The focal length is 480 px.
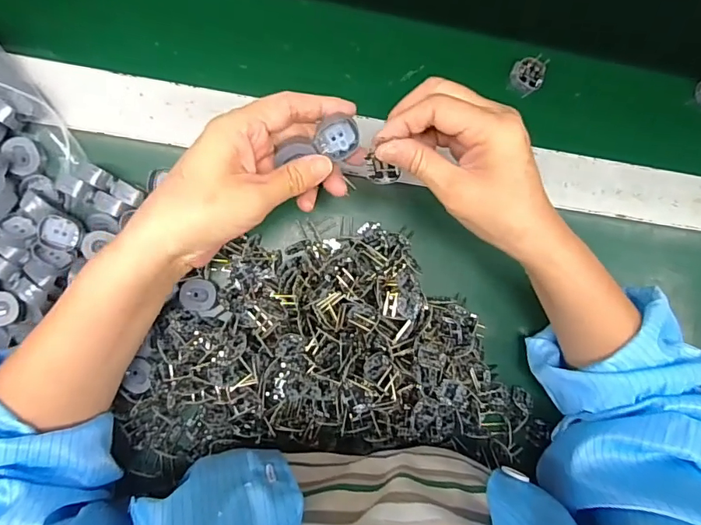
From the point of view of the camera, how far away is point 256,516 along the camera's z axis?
0.895ft

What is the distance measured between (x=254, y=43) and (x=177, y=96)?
0.078 m

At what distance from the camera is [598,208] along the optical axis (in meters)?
0.423

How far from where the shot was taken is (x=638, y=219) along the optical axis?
0.428 m

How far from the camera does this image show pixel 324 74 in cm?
41.4

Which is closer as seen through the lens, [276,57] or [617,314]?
[617,314]

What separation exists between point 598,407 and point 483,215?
17.0cm

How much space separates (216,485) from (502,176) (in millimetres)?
254

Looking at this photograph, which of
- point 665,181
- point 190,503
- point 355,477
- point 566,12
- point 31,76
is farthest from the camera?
point 566,12

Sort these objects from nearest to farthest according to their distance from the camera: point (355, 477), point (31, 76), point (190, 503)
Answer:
point (190, 503)
point (355, 477)
point (31, 76)

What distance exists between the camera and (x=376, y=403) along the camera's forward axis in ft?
1.263

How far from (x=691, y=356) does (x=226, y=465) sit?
334mm

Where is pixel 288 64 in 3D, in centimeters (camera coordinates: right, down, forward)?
(-5.2, -16.7, 40.8)

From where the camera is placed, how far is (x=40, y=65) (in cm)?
37.2

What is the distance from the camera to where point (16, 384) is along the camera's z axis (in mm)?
297

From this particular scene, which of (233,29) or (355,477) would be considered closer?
(355,477)

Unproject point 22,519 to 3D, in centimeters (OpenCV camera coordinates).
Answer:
(-18.3, 14.4, 27.2)

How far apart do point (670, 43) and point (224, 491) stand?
812 millimetres

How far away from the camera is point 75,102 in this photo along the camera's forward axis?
38.1 cm

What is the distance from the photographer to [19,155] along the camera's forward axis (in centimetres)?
36.7

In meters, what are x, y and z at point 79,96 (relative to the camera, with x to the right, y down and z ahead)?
(-0.210, -0.129, 0.382)

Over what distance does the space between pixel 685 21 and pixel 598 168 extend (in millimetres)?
431

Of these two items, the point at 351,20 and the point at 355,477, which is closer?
the point at 355,477
